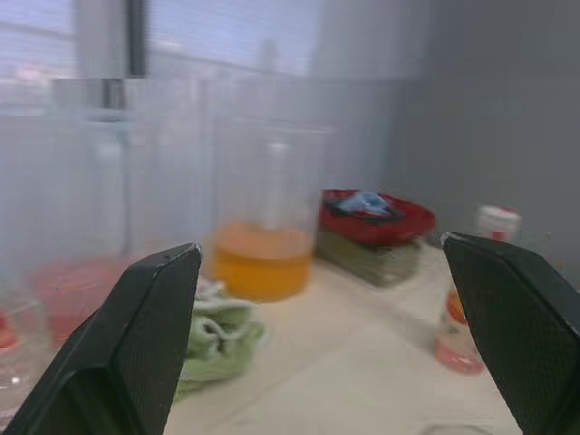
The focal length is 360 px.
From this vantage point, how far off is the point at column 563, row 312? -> Looks like 60 mm.
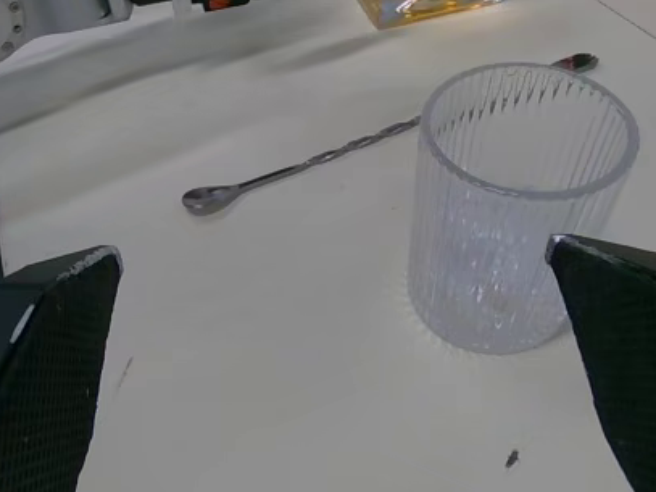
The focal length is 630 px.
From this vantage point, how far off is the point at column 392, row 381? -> Looks like 260 mm.
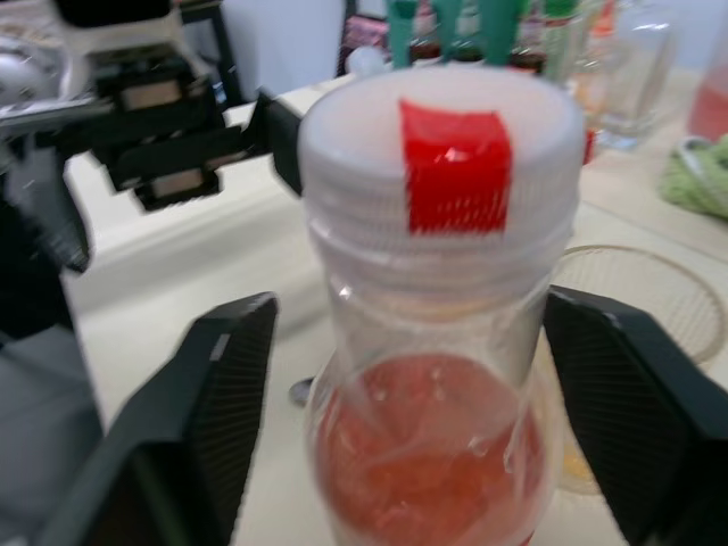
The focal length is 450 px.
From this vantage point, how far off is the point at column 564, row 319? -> Looks like 84 mm.
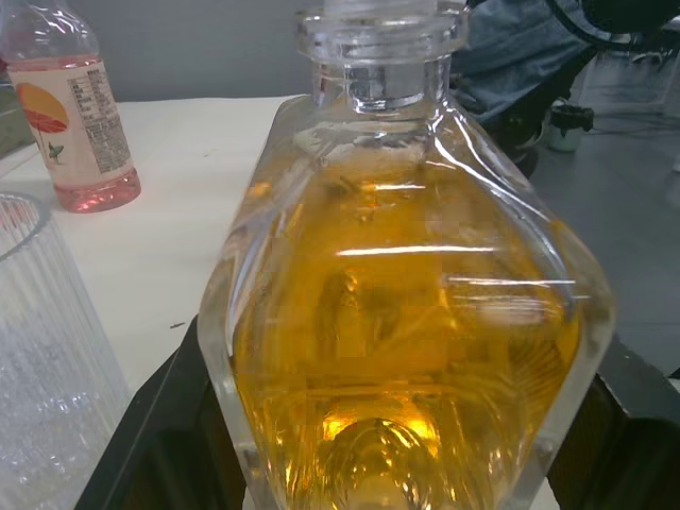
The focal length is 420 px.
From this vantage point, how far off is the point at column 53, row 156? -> Looks like 299 mm.
